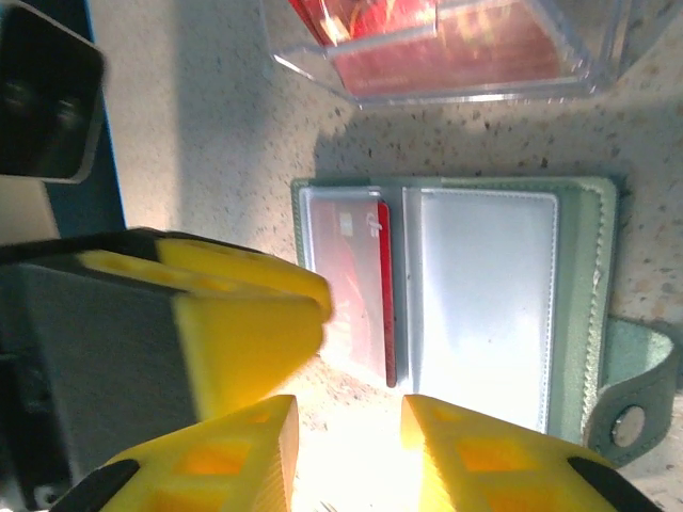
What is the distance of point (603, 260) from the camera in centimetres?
11.6

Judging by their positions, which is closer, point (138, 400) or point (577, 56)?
point (138, 400)

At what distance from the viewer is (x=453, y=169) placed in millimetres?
156

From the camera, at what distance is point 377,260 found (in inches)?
7.13

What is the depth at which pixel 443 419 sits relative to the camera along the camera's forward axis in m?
0.08

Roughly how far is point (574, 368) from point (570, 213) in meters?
0.05

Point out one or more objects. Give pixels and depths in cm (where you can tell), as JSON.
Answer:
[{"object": "clear plastic stand", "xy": [459, 48]}, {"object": "card holder", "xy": [480, 309], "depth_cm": 15.0}, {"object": "red credit card", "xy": [358, 282], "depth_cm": 19.3}]

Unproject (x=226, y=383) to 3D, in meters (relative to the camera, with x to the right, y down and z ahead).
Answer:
(-0.026, 0.028, 0.093)

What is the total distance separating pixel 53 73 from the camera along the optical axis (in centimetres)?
11.9

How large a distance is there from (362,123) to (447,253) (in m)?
0.07

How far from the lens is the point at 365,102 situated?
182mm

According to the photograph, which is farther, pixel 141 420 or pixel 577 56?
pixel 577 56

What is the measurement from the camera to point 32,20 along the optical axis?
0.11 m

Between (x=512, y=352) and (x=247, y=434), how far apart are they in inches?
4.08

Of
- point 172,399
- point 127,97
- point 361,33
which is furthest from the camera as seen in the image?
point 127,97

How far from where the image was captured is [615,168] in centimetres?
11.4

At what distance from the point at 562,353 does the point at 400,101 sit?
0.11m

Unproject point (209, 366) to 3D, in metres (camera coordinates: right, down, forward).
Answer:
(-0.029, 0.023, 0.091)
